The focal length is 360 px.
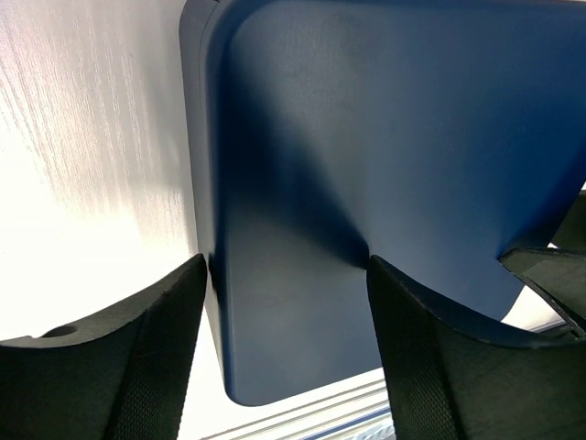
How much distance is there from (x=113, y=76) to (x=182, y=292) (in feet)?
0.285

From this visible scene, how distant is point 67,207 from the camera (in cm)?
15.5

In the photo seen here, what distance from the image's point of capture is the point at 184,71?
128mm

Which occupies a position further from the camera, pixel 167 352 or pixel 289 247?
pixel 289 247

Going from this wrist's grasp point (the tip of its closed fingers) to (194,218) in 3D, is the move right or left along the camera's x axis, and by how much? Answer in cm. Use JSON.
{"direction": "left", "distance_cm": 4.7}

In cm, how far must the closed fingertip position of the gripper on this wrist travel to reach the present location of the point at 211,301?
3.8

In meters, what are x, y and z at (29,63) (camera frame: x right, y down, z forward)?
(-0.092, -0.055, 0.124)

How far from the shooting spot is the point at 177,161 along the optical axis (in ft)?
0.531

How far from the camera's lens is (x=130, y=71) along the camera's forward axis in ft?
0.446

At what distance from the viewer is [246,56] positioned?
90 mm

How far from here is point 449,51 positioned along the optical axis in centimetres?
10.8

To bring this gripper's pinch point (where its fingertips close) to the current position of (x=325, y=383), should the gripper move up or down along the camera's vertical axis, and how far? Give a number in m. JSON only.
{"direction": "down", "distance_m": 0.064}

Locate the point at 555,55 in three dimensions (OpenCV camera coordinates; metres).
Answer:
(0.091, -0.058, 0.123)

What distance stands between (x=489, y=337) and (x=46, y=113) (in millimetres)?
159

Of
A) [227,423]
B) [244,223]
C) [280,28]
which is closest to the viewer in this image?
[280,28]

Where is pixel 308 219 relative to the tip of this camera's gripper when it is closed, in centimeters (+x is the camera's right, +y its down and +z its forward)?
(0.8, -1.9, -2.5)

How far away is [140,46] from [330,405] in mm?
337

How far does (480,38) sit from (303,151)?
64 mm

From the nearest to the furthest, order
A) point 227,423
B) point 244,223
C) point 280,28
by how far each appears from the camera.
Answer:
point 280,28 < point 244,223 < point 227,423

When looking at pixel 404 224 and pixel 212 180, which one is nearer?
pixel 212 180

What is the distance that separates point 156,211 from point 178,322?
7.7cm

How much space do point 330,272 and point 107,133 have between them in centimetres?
10.6

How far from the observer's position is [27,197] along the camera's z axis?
0.147 m

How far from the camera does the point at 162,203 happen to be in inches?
6.70

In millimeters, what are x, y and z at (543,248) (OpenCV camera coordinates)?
(126, 14, 180)

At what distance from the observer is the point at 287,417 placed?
329mm

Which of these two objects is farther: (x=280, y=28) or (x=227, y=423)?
(x=227, y=423)
